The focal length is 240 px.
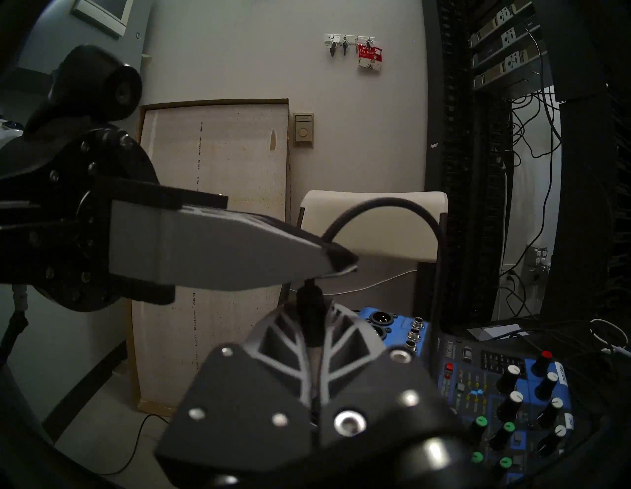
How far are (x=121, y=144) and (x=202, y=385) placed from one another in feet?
0.334

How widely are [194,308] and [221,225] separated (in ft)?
3.079

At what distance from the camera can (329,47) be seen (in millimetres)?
911

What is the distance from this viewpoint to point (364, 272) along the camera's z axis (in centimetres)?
110.7

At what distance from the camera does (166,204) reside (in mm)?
72

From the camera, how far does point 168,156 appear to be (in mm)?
868

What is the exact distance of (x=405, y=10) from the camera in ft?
2.896

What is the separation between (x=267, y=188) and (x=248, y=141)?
0.193 m

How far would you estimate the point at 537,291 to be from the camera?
3.627 feet

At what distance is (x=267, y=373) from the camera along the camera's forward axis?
68 mm

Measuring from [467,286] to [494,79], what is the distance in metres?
0.798

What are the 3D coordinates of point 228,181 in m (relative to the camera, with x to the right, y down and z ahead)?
(-0.311, -0.215, 0.876)

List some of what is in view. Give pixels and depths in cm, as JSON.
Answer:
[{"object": "mixer", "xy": [494, 385], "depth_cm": 14.6}]

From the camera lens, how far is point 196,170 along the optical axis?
87.2 cm

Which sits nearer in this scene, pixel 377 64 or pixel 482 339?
pixel 482 339

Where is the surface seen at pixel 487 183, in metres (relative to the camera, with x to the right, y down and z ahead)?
(0.696, -0.217, 0.874)

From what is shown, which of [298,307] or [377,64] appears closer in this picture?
[298,307]
